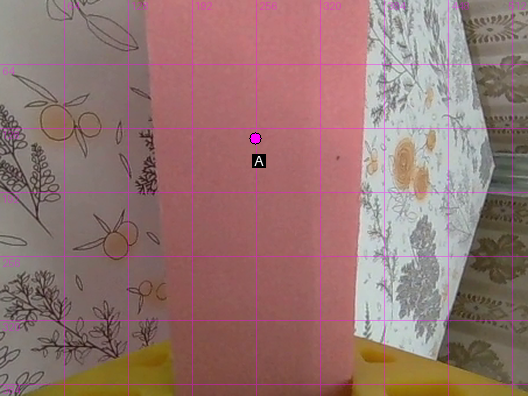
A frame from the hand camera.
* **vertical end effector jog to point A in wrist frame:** 5.2 cm up
